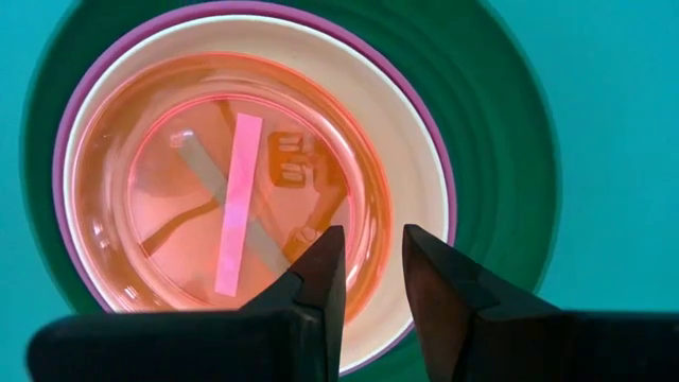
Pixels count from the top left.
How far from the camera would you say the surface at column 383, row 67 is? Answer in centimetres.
The depth of the surface at column 383, row 67 is 14 centimeters.

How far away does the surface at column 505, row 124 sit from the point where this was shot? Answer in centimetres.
The surface at column 505, row 124 has a depth from the camera of 16 centimeters.

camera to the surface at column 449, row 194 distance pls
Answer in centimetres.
Along the camera's viewing axis, the surface at column 449, row 194 is 16 centimeters out.

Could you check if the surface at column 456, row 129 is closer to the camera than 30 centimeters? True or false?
True

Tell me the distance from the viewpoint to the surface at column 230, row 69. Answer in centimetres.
The camera's distance to the surface at column 230, row 69 comes out to 16 centimeters.

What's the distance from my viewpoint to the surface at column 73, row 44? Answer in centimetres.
The picture puts the surface at column 73, row 44 at a depth of 16 centimeters.

